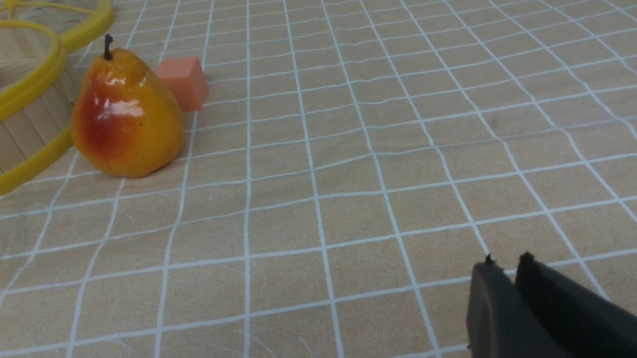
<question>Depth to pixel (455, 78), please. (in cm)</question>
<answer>40.7 centimetres</answer>
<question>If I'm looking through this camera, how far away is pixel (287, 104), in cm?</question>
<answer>40.4 centimetres</answer>
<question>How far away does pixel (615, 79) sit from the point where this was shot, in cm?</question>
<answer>37.9 centimetres</answer>
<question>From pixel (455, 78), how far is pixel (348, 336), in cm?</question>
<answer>26.7 centimetres</answer>
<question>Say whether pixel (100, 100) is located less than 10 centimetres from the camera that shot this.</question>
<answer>no</answer>
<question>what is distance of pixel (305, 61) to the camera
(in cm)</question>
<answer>46.0 centimetres</answer>
